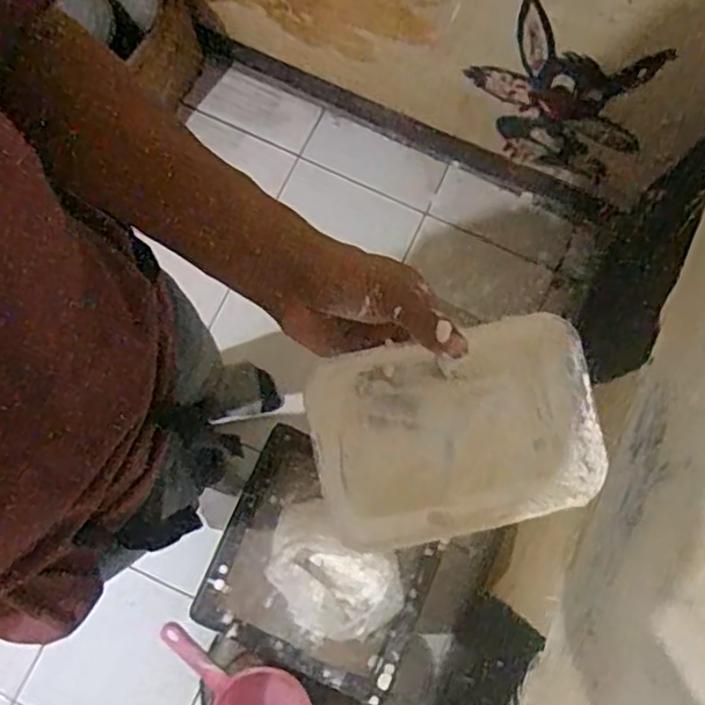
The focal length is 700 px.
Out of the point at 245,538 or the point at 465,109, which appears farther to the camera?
the point at 465,109

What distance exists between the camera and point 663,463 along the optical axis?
2.515 feet

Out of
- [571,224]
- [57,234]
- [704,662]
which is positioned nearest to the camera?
[57,234]

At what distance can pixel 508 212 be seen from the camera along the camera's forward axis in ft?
4.83

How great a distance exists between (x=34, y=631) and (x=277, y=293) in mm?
296

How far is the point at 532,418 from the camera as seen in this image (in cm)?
46.6

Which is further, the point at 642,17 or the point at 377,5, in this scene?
the point at 377,5

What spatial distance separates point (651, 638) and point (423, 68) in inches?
37.79

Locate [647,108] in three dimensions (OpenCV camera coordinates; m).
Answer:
(0.466, -0.385, 1.099)

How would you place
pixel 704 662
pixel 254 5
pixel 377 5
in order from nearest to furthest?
pixel 704 662 < pixel 377 5 < pixel 254 5

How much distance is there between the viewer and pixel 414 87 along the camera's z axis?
1.27 metres

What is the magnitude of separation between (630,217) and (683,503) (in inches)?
31.53

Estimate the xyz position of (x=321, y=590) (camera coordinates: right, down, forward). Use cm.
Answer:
(-4.0, 31.4, 93.0)

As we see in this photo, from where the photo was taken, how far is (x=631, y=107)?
111.2 centimetres

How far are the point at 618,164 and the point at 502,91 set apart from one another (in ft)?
0.84

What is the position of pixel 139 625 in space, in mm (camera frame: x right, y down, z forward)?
(-385, 494, 1278)

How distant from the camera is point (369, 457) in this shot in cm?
47.1

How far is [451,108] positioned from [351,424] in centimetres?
99.5

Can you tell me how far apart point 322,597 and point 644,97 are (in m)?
0.88

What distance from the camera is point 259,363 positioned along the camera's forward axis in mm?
1402

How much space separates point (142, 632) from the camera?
1276 millimetres

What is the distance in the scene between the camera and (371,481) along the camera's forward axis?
0.47 m

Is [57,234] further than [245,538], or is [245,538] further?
[245,538]
